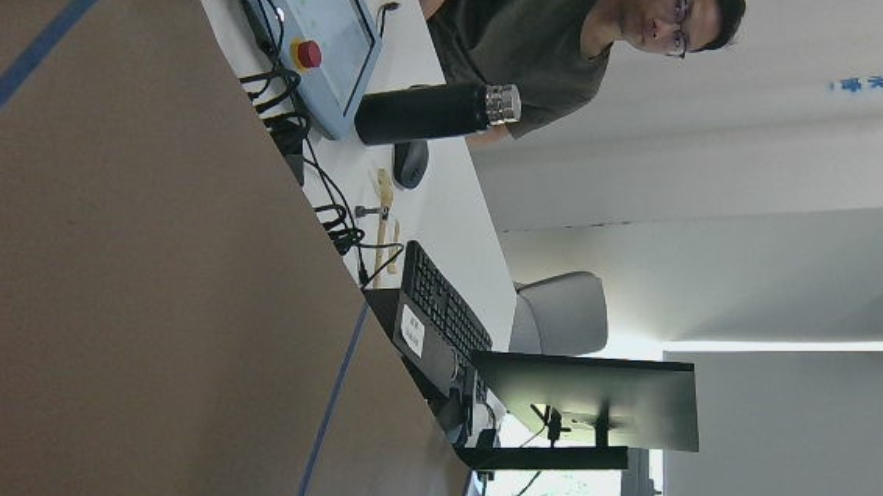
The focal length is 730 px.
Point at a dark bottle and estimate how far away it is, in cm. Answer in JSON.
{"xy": [462, 108], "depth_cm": 97.2}
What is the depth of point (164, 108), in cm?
51.0
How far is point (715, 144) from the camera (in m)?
2.425
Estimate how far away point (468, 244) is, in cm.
148.3
